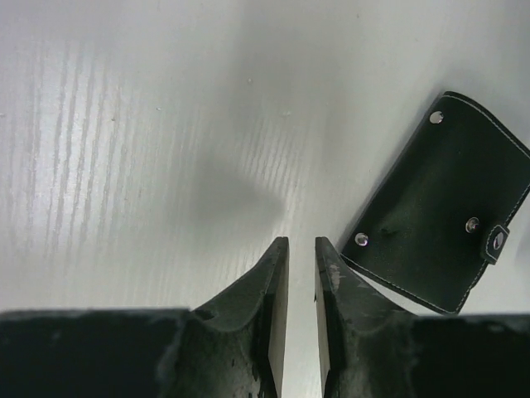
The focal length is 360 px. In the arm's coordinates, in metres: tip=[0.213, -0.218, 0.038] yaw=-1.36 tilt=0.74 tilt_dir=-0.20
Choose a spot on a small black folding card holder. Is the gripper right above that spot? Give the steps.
Small black folding card holder: pixel (428, 236)
Spot straight below the gripper: (280, 225)
Error right in the image ≈ 0.079 m
Error up in the image ≈ -0.011 m
Image right, in the arm's axes = (cos(yaw), sin(yaw)) = (cos(-1.36), sin(-1.36)) = (0.209, -0.978)
Image up, in the arm's axes = (-sin(yaw), cos(yaw)) = (0.978, 0.209)
Move = error right × image right + error up × image up = 0.079 × (0.209, -0.978) + (-0.011) × (0.978, 0.209) = (0.006, -0.080) m
Goal = tip + move = (0.213, -0.218) + (0.006, -0.080) = (0.219, -0.298) m
Length of the move = √(0.006² + (-0.080)²) = 0.080 m
Lined up (within 0.02 m)? 0.080 ≥ 0.02, so no
